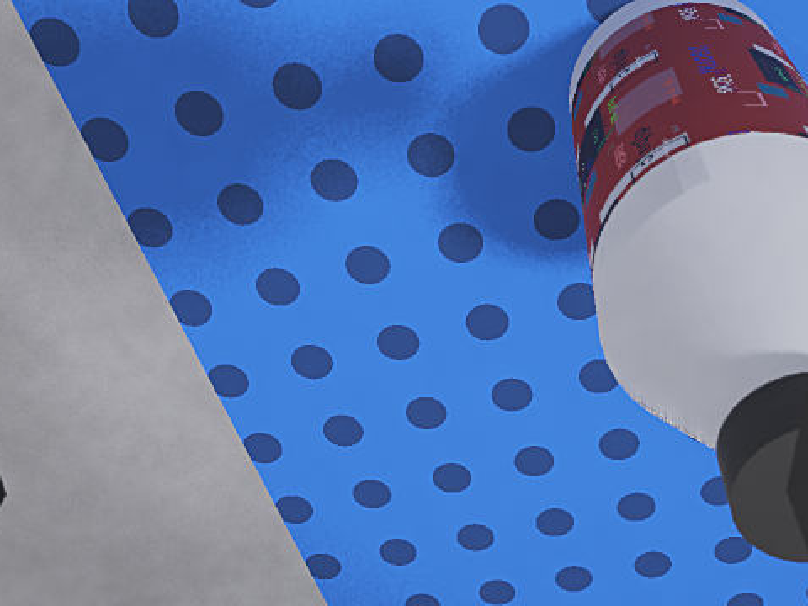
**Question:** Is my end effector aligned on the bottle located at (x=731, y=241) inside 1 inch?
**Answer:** No.

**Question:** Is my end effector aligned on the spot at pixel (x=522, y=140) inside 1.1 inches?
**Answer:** No.

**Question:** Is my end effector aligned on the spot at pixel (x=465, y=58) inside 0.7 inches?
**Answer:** No.

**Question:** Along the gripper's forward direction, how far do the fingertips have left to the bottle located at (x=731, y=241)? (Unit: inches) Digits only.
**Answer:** 3.0

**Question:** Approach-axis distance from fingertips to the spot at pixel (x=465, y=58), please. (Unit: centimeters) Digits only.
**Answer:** 20.9

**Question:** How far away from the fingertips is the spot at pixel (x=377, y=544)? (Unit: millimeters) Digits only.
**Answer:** 313

